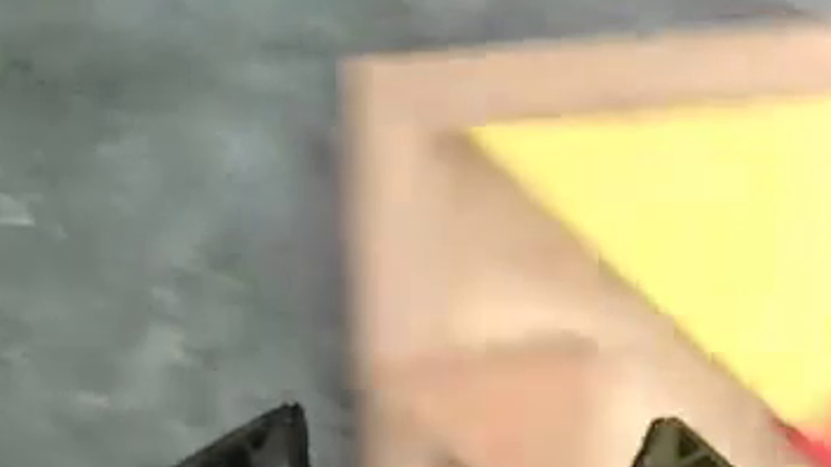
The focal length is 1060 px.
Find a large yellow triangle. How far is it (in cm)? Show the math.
Pixel: (804, 231)
Opposite edges: (798, 99), (824, 431)
Apparent size = sqrt((824 - 798)^2 + (431 - 99)^2) = 333 px
Actual size ≈ 4.8 cm
Depth = focal length * actual size / apparent size = 1060 * 4.8 / 333 = 15.3 cm
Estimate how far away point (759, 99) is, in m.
0.14
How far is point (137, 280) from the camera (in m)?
0.14
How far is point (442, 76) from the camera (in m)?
0.13
